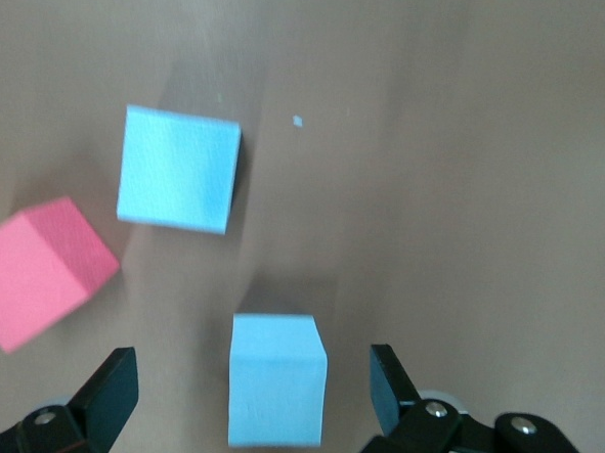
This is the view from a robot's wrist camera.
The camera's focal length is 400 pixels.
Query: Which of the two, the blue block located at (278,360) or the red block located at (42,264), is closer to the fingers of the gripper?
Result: Between the blue block located at (278,360) and the red block located at (42,264), the closer to the fingers is the blue block.
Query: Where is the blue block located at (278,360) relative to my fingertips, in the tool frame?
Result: The fingertips will meet the blue block located at (278,360) after a gripper-frame move of 1.1 cm to the right, 3.2 cm down and 5.4 cm forward.
